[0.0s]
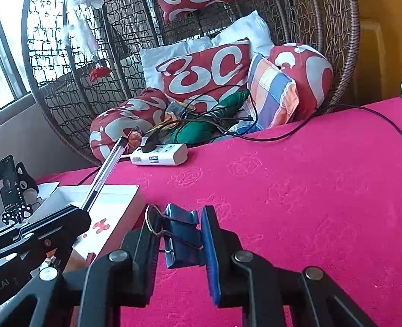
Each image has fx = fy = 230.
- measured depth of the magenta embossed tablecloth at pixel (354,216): 9.3 inches
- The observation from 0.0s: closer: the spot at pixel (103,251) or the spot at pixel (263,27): The spot at pixel (103,251)
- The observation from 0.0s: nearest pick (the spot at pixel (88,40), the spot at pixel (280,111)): The spot at pixel (280,111)
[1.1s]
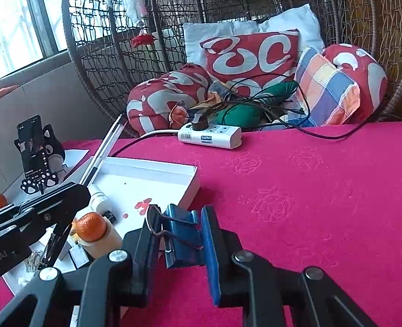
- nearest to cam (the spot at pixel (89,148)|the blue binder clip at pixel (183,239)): The blue binder clip at pixel (183,239)
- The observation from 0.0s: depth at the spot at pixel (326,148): 14.0 inches
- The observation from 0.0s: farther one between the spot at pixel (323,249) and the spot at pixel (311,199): The spot at pixel (311,199)
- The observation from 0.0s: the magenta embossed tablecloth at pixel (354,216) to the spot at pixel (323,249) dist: 2.4 inches
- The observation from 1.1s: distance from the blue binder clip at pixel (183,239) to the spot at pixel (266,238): 7.7 inches
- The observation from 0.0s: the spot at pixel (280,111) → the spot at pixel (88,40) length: 24.1 inches
